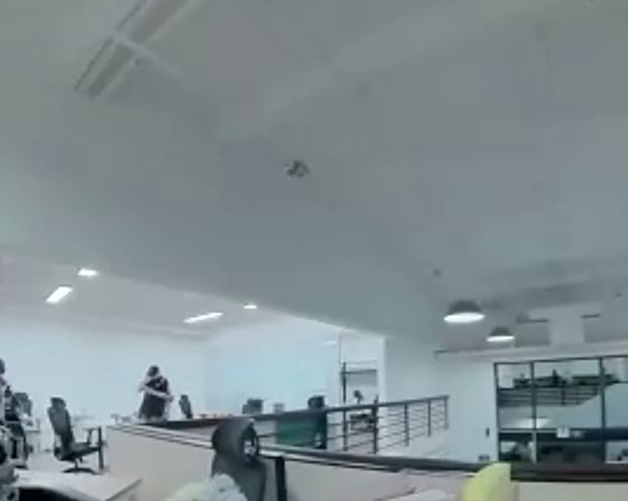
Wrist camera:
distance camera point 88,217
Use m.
2.688 m

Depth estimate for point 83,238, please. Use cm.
265.1 cm

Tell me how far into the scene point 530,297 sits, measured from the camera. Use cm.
610.5 cm

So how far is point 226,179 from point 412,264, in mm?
3377 mm

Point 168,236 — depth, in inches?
125.5 in

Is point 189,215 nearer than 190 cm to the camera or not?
no

